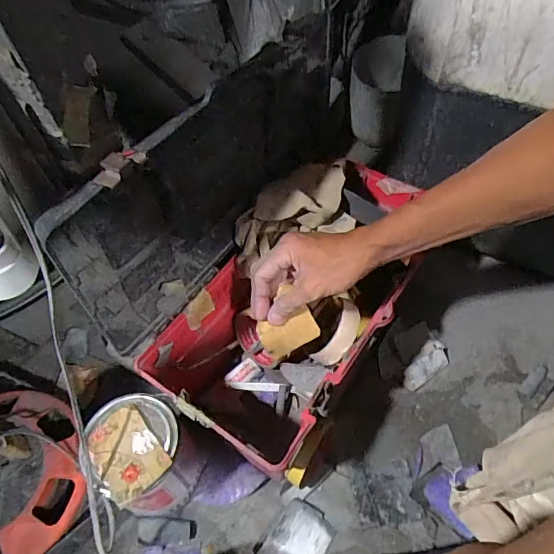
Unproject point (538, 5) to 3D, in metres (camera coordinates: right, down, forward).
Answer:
(0.233, -0.242, 0.409)

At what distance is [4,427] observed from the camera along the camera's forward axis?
495 millimetres

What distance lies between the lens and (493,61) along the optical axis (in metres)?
0.464

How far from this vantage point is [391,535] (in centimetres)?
53.0

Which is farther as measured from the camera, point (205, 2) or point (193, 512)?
point (205, 2)

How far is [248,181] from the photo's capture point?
0.579 m

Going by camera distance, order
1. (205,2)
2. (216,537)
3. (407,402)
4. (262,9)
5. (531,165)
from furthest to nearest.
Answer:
(205,2) > (262,9) > (407,402) > (216,537) > (531,165)

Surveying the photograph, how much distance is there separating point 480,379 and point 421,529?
0.739 ft

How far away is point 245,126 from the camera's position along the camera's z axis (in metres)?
0.511

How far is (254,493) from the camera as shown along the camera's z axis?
0.554 meters

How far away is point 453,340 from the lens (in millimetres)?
683

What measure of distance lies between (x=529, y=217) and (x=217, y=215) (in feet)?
1.082

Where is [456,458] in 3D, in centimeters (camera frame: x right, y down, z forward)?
(23.1, 23.4, 59.1)

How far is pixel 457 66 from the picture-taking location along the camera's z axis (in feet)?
1.589

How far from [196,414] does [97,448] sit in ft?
0.350

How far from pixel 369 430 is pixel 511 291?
1.095 feet

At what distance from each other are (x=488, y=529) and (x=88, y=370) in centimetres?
53.1

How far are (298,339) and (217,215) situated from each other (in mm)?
178

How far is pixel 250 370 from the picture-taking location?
0.637 meters

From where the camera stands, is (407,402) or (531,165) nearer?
(531,165)

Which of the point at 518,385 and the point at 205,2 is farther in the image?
the point at 205,2

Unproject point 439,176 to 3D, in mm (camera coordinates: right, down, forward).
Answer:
(213, -131, 598)

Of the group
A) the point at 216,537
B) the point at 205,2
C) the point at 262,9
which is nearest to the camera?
the point at 216,537
